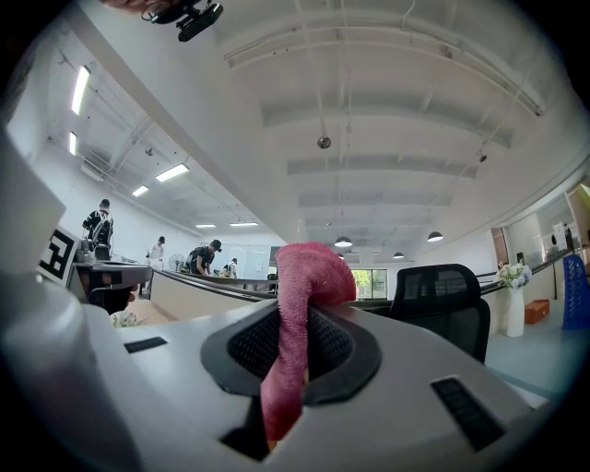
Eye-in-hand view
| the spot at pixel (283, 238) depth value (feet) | 12 |
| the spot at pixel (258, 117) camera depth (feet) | 6 |
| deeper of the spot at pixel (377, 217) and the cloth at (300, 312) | spot at pixel (377, 217) |
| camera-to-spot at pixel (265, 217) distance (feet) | 9 |
